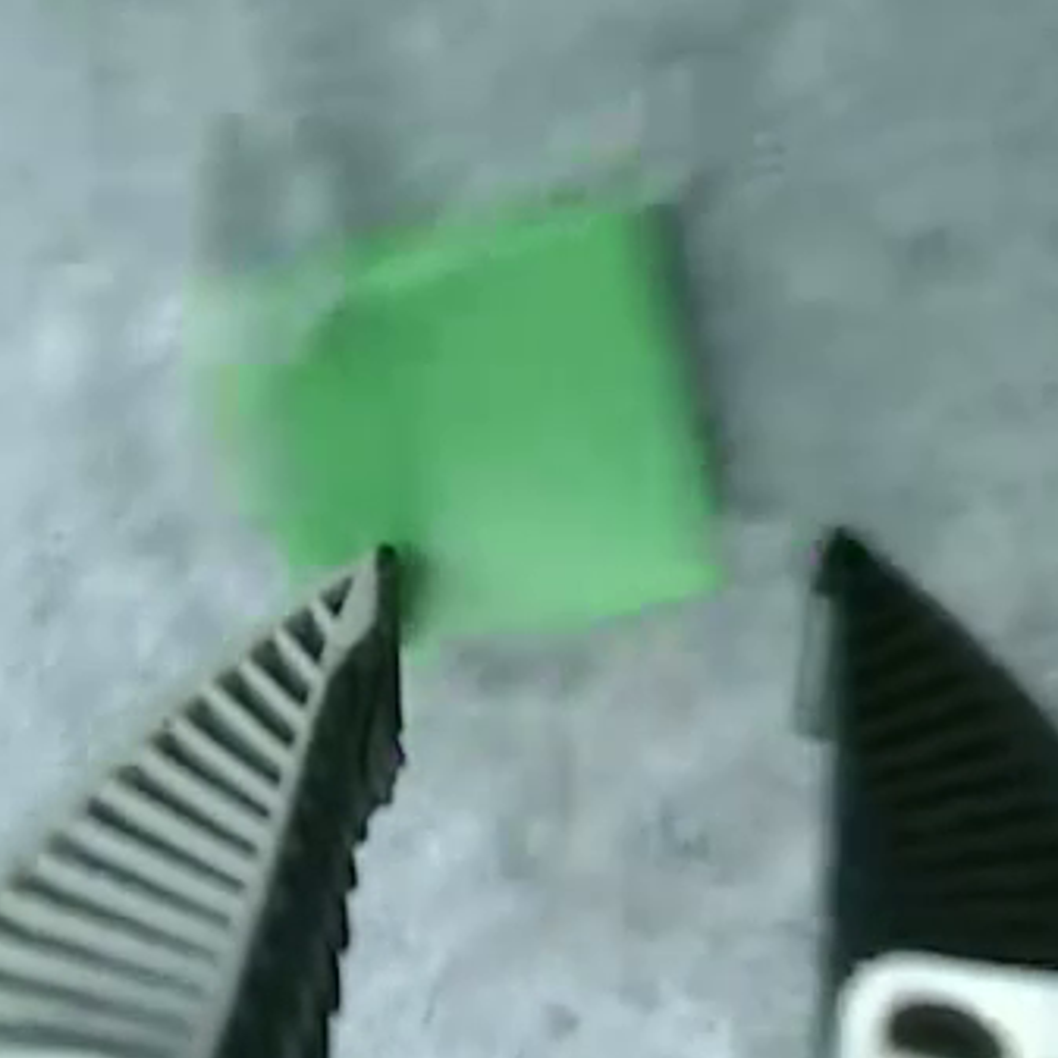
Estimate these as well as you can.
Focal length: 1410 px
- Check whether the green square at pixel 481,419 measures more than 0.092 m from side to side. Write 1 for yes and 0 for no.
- 0
